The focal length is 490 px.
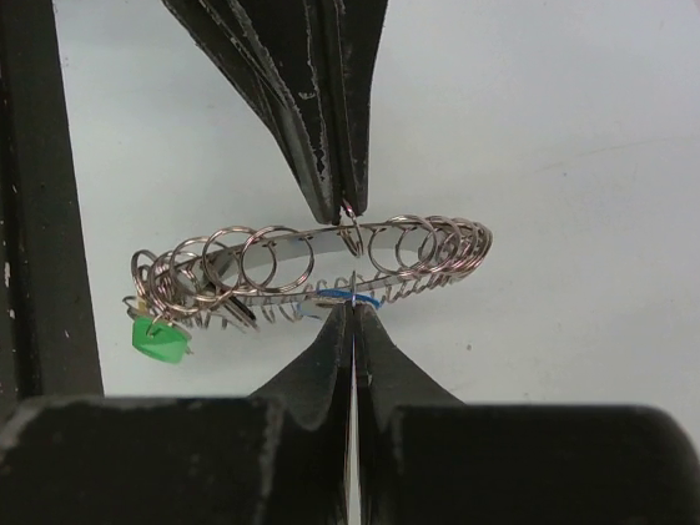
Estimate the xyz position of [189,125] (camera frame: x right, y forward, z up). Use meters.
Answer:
(-0.118, 0.356, 0.100)

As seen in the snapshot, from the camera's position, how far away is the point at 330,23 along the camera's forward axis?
99 millimetres

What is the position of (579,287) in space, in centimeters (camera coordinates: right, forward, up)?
(19.6, 41.3, -2.1)

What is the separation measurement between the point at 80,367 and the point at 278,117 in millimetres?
248

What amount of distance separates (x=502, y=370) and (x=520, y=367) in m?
0.017

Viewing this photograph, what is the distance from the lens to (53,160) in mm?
329

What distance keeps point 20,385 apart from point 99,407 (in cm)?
30.8

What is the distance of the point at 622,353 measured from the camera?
0.405 metres

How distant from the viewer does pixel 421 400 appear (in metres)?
0.074

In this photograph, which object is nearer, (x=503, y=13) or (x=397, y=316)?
(x=397, y=316)

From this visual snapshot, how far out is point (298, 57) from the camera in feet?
0.327

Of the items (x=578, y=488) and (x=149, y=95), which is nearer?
(x=578, y=488)

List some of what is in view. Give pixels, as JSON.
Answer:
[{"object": "keyring", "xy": [307, 253]}, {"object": "green tag", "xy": [159, 338]}]

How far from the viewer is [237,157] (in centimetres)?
35.9

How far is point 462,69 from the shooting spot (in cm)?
44.7

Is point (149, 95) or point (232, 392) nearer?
point (232, 392)

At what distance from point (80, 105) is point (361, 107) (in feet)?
1.003

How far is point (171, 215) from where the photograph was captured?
335 mm
